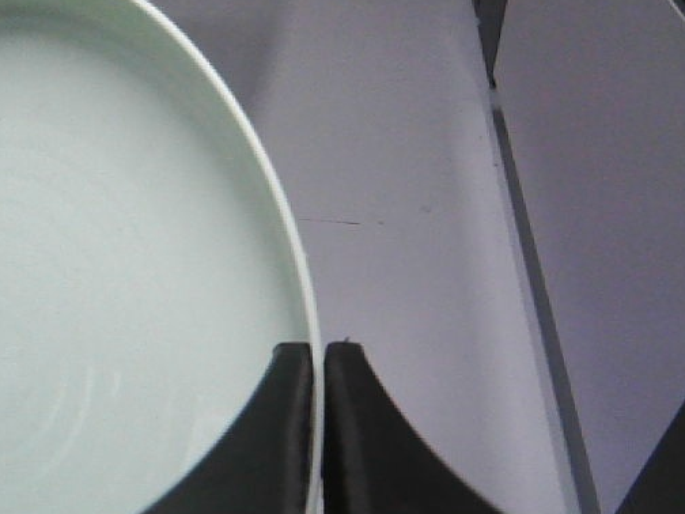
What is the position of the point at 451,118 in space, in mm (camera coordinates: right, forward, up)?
(335, 2058, 426)

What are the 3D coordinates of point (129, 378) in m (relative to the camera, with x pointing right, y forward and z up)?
(-0.048, 0.150, -0.027)

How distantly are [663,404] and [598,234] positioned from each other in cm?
33.5

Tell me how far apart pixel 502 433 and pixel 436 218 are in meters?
0.614

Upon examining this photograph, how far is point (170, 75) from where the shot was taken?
0.468 ft

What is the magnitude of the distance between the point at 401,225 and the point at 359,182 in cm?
19.8

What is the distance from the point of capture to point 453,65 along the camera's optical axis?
2301 mm

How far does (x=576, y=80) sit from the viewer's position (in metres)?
1.255

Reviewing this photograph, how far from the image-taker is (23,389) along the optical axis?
15.5 cm

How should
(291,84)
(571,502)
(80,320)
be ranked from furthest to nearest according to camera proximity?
(291,84) > (571,502) > (80,320)

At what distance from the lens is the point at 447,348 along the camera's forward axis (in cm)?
140.7

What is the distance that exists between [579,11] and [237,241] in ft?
4.242

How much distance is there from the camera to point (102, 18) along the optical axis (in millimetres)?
144

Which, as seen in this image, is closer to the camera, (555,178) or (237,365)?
(237,365)

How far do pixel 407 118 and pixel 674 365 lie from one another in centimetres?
135.4

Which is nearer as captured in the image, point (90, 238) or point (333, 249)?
point (90, 238)

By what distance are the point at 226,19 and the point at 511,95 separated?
124.2cm

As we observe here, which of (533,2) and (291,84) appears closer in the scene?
(533,2)

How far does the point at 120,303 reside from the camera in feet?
0.498

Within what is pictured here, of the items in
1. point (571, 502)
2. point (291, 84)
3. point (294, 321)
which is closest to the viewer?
point (294, 321)

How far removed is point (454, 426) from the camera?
1276 millimetres

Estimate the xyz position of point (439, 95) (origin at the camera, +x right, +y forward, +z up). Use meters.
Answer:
(0.312, 2.156, 0.522)

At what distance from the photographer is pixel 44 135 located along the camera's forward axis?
156mm
